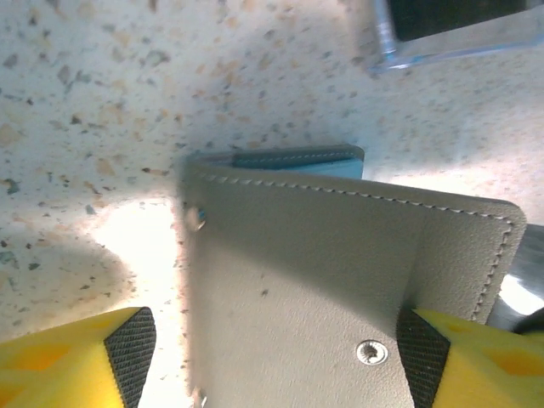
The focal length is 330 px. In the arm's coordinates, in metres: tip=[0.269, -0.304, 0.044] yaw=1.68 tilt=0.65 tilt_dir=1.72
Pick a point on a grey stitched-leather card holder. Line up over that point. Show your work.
Grey stitched-leather card holder: pixel (323, 255)
Where the gripper would land: (254, 302)
Offset right in the image ≈ 0.015 m
Offset up in the image ≈ 0.018 m
Image right, in the arm's axes = (cos(yaw), sin(yaw)) = (cos(1.68), sin(1.68)) = (-0.109, 0.994)
Image up, in the arm's axes = (-sin(yaw), cos(yaw)) = (-0.994, -0.109)
Move = offset right × image right + offset up × image up = 0.015 × (-0.109, 0.994) + 0.018 × (-0.994, -0.109) = (-0.020, 0.013) m
Target = tip + move = (0.269, -0.304) + (-0.020, 0.013) = (0.249, -0.291) m
Distance to move = √((-0.020)² + 0.013²) = 0.024 m
Lined up before the move (within 0.02 m)? 0.024 ≥ 0.02, so no
